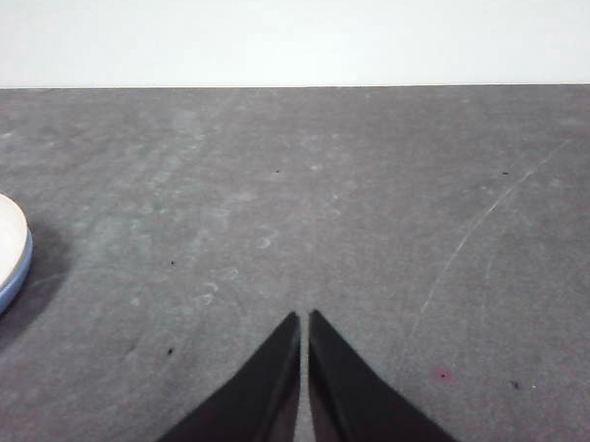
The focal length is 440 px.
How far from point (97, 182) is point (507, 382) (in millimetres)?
405

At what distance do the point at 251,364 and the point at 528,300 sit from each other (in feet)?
0.85

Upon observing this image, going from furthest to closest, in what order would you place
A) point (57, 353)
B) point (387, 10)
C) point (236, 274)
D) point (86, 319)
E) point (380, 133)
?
point (387, 10) > point (380, 133) > point (236, 274) > point (86, 319) > point (57, 353)

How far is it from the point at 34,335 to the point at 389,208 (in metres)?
0.28

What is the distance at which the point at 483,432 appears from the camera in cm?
21.7

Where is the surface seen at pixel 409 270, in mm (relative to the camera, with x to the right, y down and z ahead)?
(84, 36, 322)

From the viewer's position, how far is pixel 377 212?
0.39 m

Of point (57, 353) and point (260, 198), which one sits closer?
point (57, 353)

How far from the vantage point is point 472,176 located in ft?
1.42

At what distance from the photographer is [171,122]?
59.5cm

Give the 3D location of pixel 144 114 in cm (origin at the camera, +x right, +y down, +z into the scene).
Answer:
(-21.1, -15.0, 62.5)

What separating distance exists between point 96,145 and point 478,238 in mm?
443

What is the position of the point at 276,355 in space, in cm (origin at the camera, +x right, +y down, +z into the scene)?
(-0.4, 2.9, 9.5)

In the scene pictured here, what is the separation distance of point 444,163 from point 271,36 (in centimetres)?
34.2

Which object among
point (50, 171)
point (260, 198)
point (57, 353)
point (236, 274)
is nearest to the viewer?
point (57, 353)

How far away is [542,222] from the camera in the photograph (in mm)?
364

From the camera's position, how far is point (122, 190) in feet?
1.45

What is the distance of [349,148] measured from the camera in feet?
1.65

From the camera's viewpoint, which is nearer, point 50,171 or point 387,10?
point 50,171

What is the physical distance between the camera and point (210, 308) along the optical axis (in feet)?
0.97

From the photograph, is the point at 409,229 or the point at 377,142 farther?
the point at 377,142

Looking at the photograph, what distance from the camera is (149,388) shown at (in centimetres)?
24.7

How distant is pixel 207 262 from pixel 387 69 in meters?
0.47
